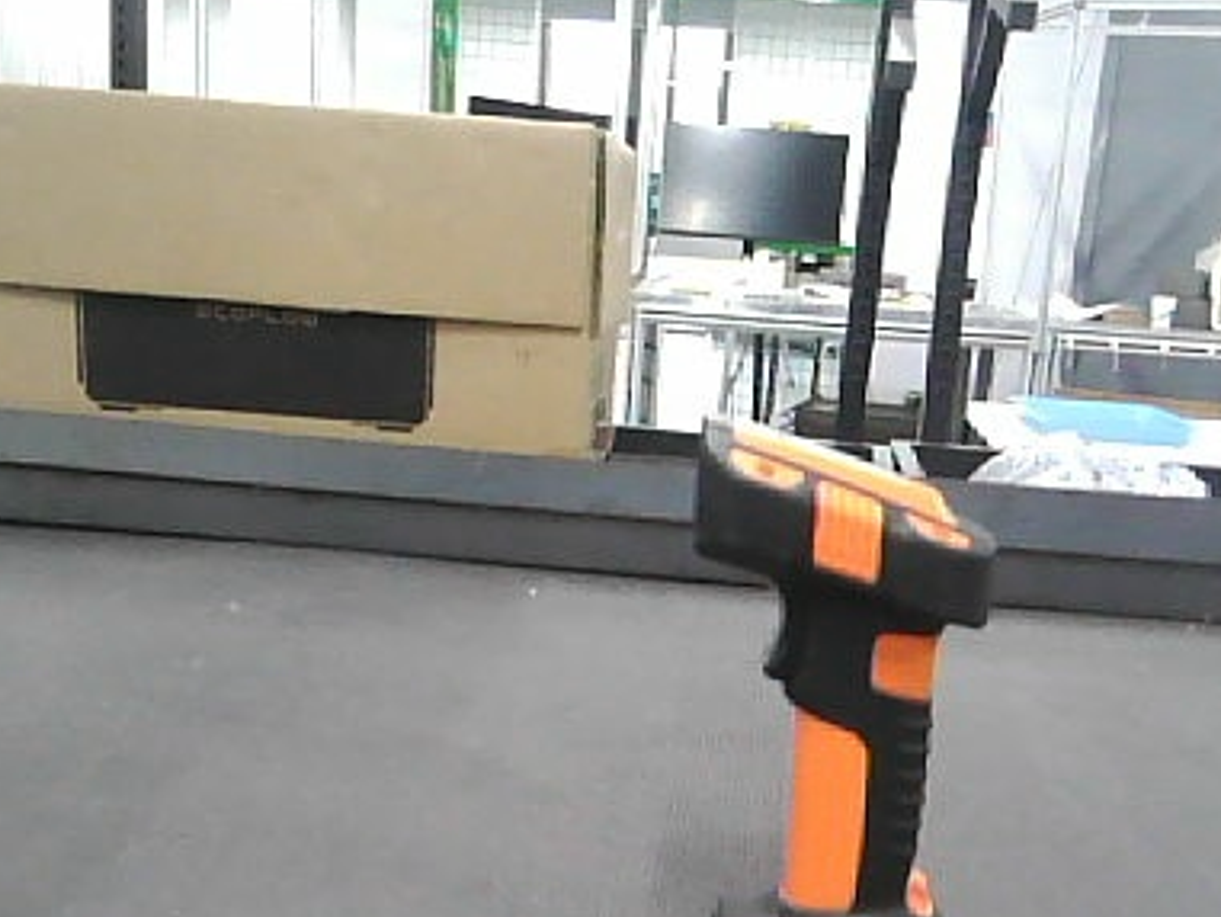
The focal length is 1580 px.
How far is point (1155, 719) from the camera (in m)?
0.850
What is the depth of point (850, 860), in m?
0.517
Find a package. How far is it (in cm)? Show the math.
Position in the image: (206, 261)
Edges: (249, 426), (271, 106)
Size in the image = √((271 − 249)² + (426 − 106)²) = 321 px
True size ≈ 21.8 cm
Depth = focal length × true size ÷ size in the image = 1580 × 21.8 ÷ 321 = 107.3 cm
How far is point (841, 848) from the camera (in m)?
0.517
